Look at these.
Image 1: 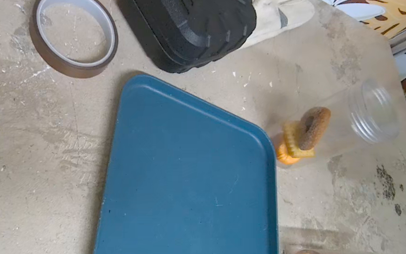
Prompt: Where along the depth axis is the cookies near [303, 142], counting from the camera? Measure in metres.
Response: 0.418 m

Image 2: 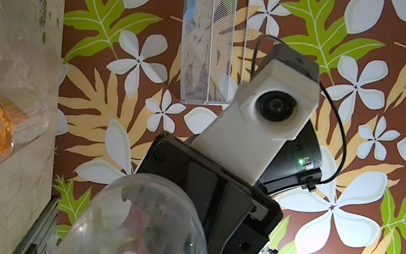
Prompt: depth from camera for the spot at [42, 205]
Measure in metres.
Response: 0.597 m

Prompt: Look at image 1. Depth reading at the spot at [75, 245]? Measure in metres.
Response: 0.246 m

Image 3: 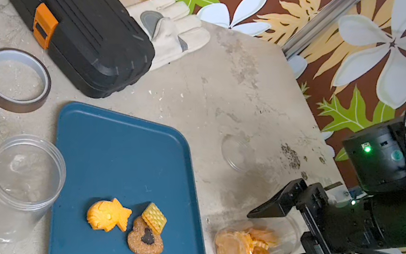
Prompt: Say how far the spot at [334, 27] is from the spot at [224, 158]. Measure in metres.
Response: 0.556 m

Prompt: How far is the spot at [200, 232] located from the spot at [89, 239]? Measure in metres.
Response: 0.167 m

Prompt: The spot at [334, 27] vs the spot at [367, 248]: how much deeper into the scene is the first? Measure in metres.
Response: 0.556 m

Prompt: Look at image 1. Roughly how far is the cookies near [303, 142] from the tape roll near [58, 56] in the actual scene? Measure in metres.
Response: 0.297 m

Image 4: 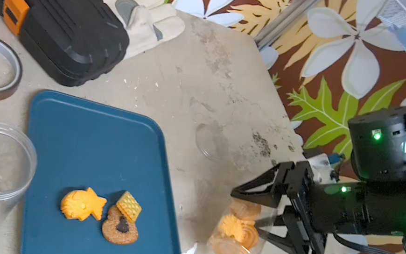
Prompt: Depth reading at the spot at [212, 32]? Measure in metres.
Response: 0.834 m

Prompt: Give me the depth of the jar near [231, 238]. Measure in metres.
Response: 0.451 m

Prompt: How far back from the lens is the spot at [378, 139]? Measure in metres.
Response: 0.369 m

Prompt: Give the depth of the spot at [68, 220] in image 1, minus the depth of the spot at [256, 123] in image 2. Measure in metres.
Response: 0.039 m

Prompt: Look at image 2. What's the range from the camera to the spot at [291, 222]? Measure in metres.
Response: 0.861 m

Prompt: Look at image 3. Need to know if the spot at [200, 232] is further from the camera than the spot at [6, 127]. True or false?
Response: True

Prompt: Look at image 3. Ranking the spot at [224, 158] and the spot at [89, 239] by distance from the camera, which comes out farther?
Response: The spot at [224, 158]

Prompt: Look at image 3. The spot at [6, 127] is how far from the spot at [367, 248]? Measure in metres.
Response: 0.450 m

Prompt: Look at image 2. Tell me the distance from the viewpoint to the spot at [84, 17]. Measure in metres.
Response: 0.713 m

